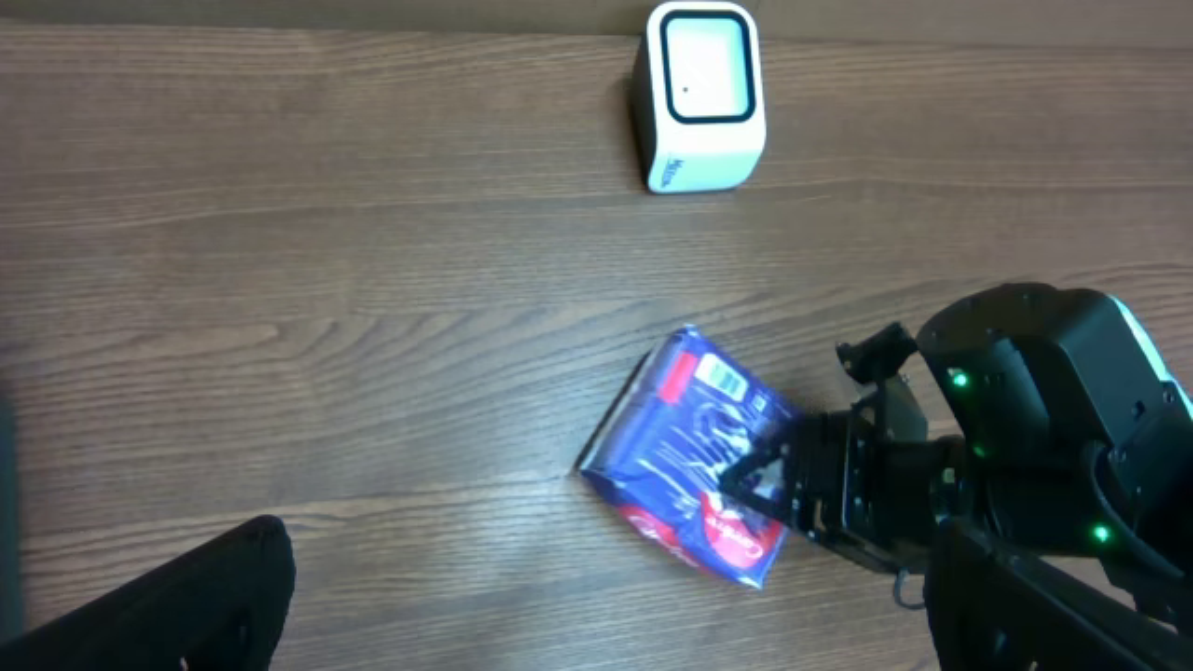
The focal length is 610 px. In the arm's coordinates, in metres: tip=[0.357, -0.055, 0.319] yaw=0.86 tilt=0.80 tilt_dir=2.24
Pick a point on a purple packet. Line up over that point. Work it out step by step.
Purple packet: at (694, 412)
Spot straight below the gripper: (502, 544)
Error right in the picture ≈ 0.114 m
Error up in the picture ≈ 0.079 m
Picture right, in the arm's axes = (cos(yaw), sin(yaw)) = (cos(0.86), sin(0.86)) = (0.652, 0.758)
Picture up, in the arm's axes = (-sin(yaw), cos(yaw)) = (-0.758, 0.652)
Move = error right × picture right + error up × picture up = 0.114 × (0.652, 0.758) + 0.079 × (-0.758, 0.652) = (0.014, 0.138) m
Target = tip + move = (0.357, -0.055) + (0.014, 0.138) = (0.371, 0.083) m
Length of the move = √(0.014² + 0.138²) = 0.139 m
Lined up before moving (within 0.02 m)? 0.139 ≥ 0.02, so no
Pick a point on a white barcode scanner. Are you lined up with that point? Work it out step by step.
White barcode scanner: at (698, 68)
Spot straight below the gripper: (502, 544)
Error right in the picture ≈ 0.122 m
Error up in the picture ≈ 0.336 m
Picture right, in the arm's axes = (cos(yaw), sin(yaw)) = (cos(0.86), sin(0.86)) = (0.652, 0.758)
Picture up, in the arm's axes = (-sin(yaw), cos(yaw)) = (-0.758, 0.652)
Move = error right × picture right + error up × picture up = 0.122 × (0.652, 0.758) + 0.336 × (-0.758, 0.652) = (-0.175, 0.312) m
Target = tip + move = (0.357, -0.055) + (-0.175, 0.312) = (0.182, 0.257) m
Length of the move = √((-0.175)² + 0.312²) = 0.358 m
Lined up (within 0.02 m)? 0.358 ≥ 0.02, so no
